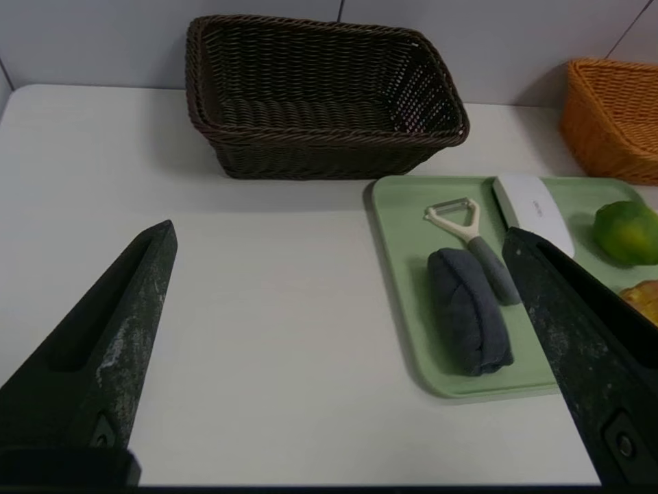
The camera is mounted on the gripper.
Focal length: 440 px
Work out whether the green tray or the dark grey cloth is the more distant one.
The green tray.
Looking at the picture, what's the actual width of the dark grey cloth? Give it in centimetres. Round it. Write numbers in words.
Six centimetres.
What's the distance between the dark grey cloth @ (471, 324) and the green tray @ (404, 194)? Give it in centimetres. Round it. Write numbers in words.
Nineteen centimetres.
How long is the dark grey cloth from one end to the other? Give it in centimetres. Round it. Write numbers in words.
Twelve centimetres.
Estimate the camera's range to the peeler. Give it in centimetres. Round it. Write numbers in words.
Fifty-two centimetres.
